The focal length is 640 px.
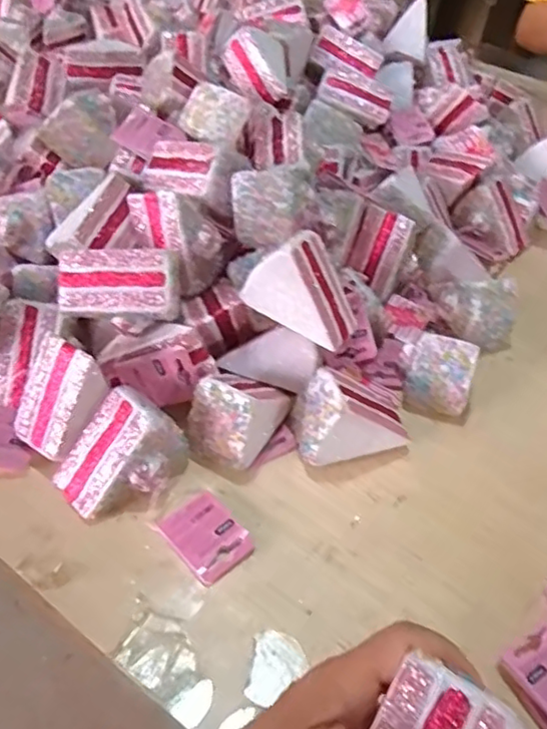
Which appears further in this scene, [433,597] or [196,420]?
[196,420]

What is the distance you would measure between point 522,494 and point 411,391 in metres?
0.121

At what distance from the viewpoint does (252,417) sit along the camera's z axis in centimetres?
46.9

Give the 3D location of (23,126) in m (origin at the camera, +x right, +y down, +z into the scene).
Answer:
(-0.251, -0.239, 0.643)

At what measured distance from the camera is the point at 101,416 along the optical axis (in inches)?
18.27

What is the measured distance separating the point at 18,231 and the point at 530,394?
0.476 metres

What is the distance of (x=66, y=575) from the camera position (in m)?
0.424

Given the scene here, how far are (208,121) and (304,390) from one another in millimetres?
282

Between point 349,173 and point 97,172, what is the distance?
10.30 inches

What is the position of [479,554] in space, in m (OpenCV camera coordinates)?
(0.151, 0.139, 0.466)

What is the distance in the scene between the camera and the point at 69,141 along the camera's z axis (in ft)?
1.926

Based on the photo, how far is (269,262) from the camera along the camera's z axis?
473 mm

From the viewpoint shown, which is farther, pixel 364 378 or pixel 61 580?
pixel 364 378

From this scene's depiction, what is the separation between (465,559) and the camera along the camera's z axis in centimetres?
46.3

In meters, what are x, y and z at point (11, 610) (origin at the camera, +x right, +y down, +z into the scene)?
(-0.415, 0.389, 1.038)

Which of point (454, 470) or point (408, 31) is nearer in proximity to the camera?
point (454, 470)

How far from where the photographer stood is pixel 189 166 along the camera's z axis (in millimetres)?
558

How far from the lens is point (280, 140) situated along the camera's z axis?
62.0 cm

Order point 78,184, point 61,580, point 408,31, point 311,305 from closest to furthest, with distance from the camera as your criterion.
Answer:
point 61,580, point 311,305, point 78,184, point 408,31

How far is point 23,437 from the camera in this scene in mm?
476

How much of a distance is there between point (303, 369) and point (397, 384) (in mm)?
108

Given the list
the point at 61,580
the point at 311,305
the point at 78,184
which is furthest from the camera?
the point at 78,184

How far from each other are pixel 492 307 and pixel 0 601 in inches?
35.01
